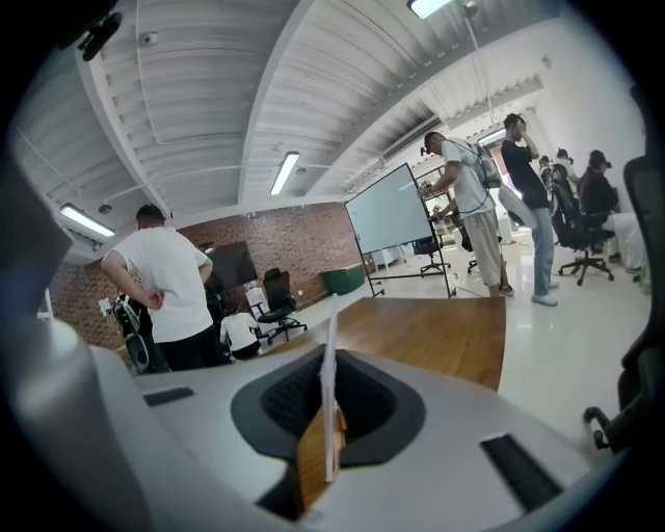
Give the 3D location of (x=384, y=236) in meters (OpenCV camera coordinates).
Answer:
(0.666, -0.360, 1.912)

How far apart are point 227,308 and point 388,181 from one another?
313.2 centimetres

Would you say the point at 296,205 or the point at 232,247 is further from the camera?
the point at 296,205

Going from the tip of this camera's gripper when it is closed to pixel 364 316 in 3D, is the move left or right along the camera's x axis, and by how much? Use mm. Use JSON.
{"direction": "right", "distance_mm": 131}

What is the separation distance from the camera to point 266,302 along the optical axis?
286.2 cm

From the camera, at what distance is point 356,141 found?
2.42 metres

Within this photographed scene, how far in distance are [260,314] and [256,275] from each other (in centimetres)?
75.1

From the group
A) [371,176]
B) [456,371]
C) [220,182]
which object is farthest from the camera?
[371,176]

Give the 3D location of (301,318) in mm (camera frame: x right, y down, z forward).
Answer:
(-608, 1073, 3015)

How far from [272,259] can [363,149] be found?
320.5 centimetres

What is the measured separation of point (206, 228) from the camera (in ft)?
8.94

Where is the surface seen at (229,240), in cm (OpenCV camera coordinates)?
(-217.7, -51.3, 295.3)

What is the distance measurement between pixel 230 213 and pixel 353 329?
3.68 metres

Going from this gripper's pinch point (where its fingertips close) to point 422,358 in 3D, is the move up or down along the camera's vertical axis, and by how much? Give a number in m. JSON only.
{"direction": "down", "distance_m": 0.150}

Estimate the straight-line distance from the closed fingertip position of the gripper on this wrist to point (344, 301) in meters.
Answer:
3.23

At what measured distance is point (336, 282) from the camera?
375.1 cm

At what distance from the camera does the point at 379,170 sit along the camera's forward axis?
3701 millimetres

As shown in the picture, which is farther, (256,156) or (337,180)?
(337,180)

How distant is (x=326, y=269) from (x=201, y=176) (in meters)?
3.36

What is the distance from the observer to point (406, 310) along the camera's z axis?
522 millimetres

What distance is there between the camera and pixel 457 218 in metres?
2.25

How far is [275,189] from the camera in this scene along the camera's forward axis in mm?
2757

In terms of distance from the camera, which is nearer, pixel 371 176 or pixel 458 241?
pixel 458 241

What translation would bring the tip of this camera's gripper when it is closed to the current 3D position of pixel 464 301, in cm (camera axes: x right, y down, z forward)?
(43.4, 6.6, 30.4)

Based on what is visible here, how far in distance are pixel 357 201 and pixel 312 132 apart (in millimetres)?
1475

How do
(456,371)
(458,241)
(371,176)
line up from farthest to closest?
(371,176)
(458,241)
(456,371)

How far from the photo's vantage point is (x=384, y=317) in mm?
528
